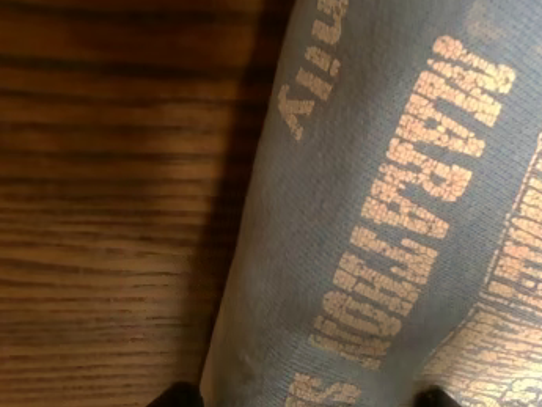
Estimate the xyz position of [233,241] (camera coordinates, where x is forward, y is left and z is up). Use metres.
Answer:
(0.116, 0.008, -0.009)

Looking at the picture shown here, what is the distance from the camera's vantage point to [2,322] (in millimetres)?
123

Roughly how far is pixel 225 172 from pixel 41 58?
1.55 inches

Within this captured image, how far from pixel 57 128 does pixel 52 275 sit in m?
0.035

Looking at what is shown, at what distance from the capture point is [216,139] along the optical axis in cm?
10.6

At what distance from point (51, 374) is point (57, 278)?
0.097 feet

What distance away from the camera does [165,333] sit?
0.127 metres

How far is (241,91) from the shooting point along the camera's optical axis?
0.334 feet

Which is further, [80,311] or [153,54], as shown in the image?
[80,311]

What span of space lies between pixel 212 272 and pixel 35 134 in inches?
1.83

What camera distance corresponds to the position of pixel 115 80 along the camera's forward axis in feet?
0.328

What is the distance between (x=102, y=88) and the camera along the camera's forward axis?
101mm

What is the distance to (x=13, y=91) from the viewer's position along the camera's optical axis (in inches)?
3.94

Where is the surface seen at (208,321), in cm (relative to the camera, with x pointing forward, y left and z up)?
(12.6, 1.5, -2.9)

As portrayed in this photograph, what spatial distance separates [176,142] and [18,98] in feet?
0.098

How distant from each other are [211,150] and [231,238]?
0.069 feet

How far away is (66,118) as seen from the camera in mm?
103

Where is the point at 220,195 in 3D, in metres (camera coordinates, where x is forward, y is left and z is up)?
(0.111, 0.011, 0.002)

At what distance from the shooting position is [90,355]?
128mm
